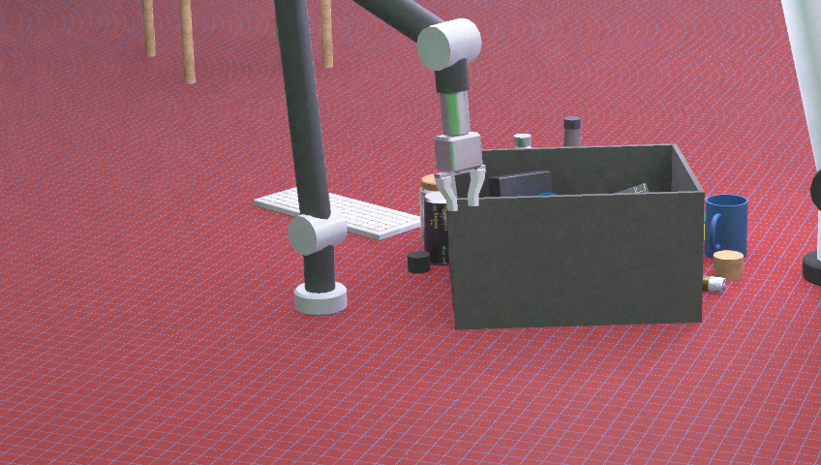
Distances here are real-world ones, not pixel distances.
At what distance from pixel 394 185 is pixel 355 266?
521 millimetres

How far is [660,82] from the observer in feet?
15.120

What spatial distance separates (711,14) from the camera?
5434mm

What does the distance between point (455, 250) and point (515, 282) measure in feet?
0.365

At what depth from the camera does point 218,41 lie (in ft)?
17.234

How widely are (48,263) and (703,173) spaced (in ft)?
4.447

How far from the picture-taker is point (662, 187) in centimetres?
322.1

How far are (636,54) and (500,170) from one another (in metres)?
1.816

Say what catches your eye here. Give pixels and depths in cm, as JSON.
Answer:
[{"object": "keyboard", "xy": [353, 211], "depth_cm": 356.8}, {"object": "cap", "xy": [418, 262], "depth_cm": 325.1}]

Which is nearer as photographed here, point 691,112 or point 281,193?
point 281,193

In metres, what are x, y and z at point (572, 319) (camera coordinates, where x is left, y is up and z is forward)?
(-0.263, -0.140, 2.982)

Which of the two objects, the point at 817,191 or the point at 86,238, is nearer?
the point at 817,191

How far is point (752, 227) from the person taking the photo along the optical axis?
3.461m

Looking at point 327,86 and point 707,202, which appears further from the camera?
point 327,86

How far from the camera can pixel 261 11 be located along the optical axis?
223.32 inches

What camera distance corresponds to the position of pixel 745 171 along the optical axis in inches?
150.38

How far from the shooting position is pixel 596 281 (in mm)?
2963

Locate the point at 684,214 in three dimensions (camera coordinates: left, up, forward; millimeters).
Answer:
(-437, 29, 2931)
